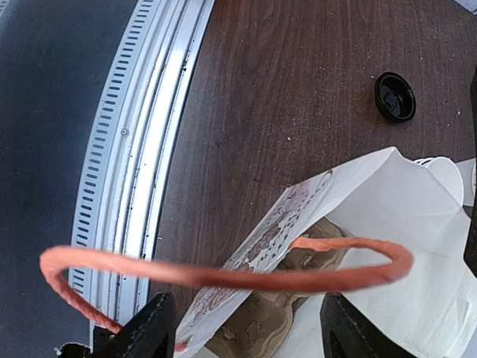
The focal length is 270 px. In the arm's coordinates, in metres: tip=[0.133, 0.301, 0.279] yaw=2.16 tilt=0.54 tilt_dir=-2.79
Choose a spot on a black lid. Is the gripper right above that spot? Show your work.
Black lid: pixel (394, 98)
Where the gripper would land: (220, 228)
Error right in the picture: about 0.297 m
Error up in the picture: about 0.201 m
Picture right, in the arm's axes = (cos(yaw), sin(yaw)) = (cos(2.16), sin(2.16)) = (-0.556, 0.831)
Picture up, in the arm's axes = (-sin(yaw), cos(yaw)) = (-0.831, -0.556)
Move = error right * picture right + error up * picture up = 0.297 * (-0.556, 0.831) + 0.201 * (-0.831, -0.556) = (-0.332, 0.135) m
Goal = tip + move = (0.133, 0.301) + (-0.332, 0.135) = (-0.199, 0.436) m
Length of the move = sqrt((-0.332)^2 + 0.135^2) = 0.358 m
Lined up (within 0.02 m)? 0.358 >= 0.02, so no
